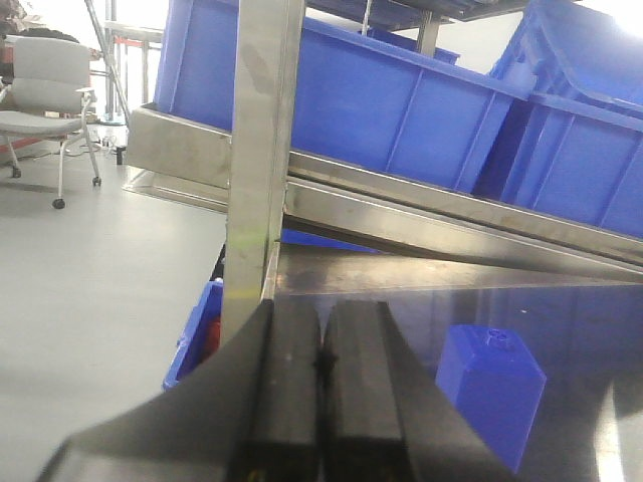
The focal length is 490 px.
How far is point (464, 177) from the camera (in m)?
0.67
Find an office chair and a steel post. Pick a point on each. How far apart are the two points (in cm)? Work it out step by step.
Office chair: at (45, 95), depth ≈ 271.8 cm
Steel post: at (259, 151), depth ≈ 53.5 cm
Gap in the image plane ≈ 150.6 cm
Depth gap = 271.8 − 53.5 = 218.3 cm
Distance = √(gap in the image plane² + depth gap²) = √(150.6² + 218.3²) = 265.2 cm
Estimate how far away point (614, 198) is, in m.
0.67
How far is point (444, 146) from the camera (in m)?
0.66
